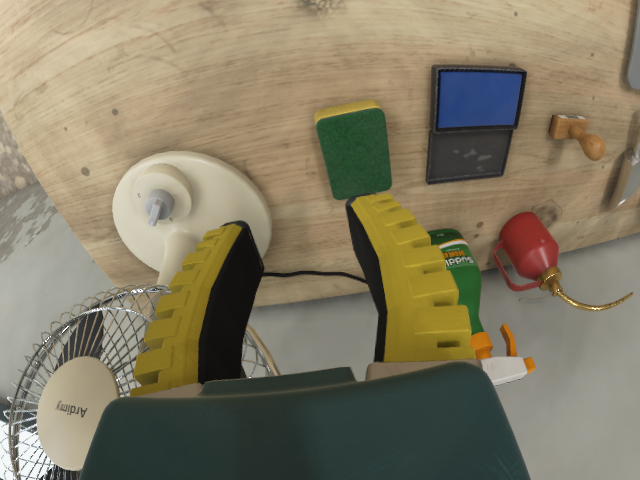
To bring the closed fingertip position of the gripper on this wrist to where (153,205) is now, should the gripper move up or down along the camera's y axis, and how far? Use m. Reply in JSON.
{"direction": "up", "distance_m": 0.034}

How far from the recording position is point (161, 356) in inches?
2.92

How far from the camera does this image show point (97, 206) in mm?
345

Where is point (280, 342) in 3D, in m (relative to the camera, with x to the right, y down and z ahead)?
(-0.061, 0.158, 0.470)

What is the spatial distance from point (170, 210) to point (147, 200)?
0.088 ft

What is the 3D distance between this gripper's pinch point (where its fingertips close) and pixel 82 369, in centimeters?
17.0

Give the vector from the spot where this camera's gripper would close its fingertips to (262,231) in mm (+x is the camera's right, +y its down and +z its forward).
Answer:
(-62, -11, 239)

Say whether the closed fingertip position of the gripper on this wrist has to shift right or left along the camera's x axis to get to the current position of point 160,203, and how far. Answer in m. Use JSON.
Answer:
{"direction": "left", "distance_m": 0.150}

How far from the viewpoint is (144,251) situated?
0.38m

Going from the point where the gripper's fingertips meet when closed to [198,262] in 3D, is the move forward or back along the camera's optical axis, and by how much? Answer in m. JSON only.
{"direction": "back", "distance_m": 0.027}

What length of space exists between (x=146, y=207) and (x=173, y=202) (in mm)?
30

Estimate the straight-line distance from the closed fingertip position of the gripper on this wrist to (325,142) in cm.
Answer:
17.4

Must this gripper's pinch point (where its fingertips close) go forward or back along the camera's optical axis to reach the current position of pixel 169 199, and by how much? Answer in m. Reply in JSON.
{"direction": "forward", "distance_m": 0.160}

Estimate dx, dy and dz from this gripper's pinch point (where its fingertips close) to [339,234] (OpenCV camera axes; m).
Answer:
(0.033, -0.008, 0.276)

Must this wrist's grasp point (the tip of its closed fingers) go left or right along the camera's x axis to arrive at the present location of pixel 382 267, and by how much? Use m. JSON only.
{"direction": "right", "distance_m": 0.026}

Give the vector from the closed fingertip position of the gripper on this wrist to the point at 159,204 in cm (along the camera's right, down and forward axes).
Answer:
(-15.1, -3.6, 14.5)

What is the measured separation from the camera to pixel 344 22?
0.23 meters

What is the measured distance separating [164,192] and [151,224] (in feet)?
0.12

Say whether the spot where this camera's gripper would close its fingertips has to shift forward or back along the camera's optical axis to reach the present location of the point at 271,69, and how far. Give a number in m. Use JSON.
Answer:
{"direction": "forward", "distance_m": 0.122}

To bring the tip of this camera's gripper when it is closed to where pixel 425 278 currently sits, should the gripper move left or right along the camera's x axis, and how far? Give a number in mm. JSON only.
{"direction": "right", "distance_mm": 35}
